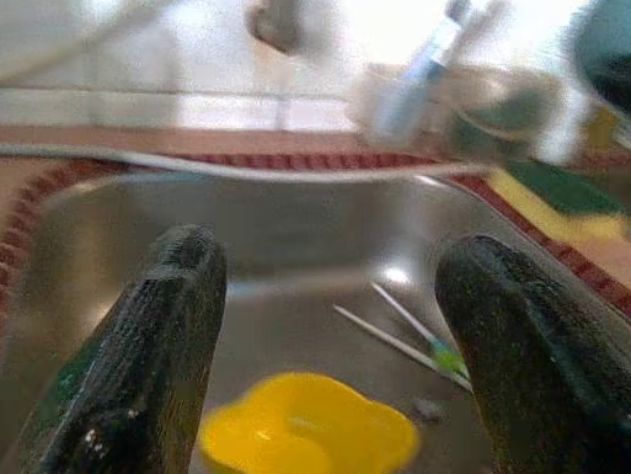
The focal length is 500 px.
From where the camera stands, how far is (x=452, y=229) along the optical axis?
20.23 inches

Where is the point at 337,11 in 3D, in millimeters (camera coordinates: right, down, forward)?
(22, -226, 492)

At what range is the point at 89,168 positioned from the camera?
0.41m

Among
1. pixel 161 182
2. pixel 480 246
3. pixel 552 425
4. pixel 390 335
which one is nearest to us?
pixel 552 425

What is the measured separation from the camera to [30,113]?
0.45 meters

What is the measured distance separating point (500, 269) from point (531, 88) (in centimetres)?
46.5

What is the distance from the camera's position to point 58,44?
0.42m

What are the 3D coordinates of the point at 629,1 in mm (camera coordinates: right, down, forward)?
(151, -113, 240)

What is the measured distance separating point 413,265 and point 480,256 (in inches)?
18.11

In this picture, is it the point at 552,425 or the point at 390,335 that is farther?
the point at 390,335

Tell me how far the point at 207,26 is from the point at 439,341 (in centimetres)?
38.0

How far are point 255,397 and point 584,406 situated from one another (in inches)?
12.88

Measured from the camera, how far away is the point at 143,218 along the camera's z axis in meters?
0.44

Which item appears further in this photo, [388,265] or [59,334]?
[388,265]

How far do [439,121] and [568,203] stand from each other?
15.5cm

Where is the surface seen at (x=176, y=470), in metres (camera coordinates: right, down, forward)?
(-0.020, 0.033, 0.070)

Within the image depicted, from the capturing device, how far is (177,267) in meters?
0.08

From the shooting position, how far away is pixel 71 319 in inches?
15.76

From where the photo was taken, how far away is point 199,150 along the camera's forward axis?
1.544 feet

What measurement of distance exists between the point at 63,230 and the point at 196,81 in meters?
0.20

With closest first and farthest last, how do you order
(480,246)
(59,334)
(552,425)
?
(552,425)
(480,246)
(59,334)

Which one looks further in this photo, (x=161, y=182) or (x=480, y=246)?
(x=161, y=182)

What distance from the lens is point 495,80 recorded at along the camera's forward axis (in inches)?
18.75
